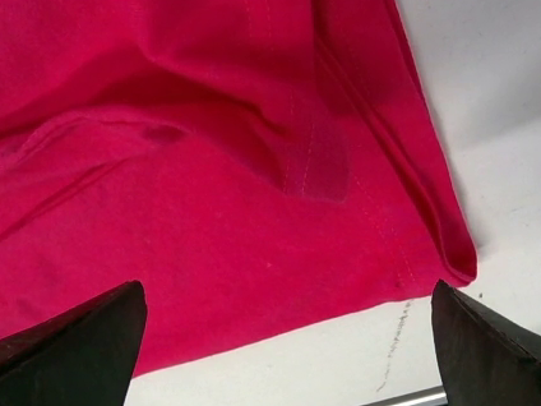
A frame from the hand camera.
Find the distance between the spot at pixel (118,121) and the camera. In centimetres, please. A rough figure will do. 19 cm
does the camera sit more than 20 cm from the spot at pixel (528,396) no
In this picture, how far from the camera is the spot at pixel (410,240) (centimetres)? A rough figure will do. 20 cm
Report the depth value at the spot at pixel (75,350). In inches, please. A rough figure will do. 4 in
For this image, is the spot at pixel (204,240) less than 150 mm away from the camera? no
